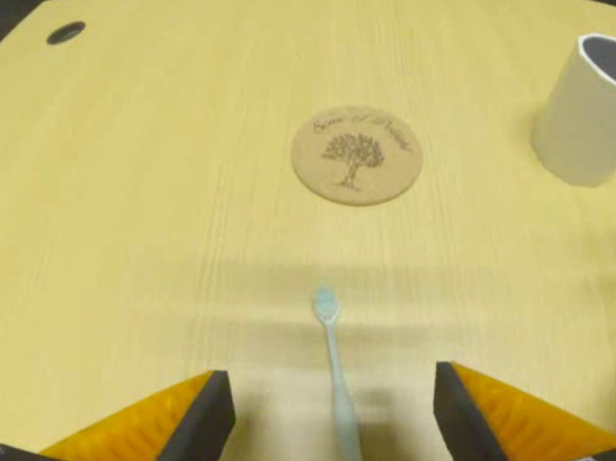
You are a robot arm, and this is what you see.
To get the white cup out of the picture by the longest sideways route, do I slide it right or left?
left
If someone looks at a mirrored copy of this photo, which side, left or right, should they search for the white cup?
left
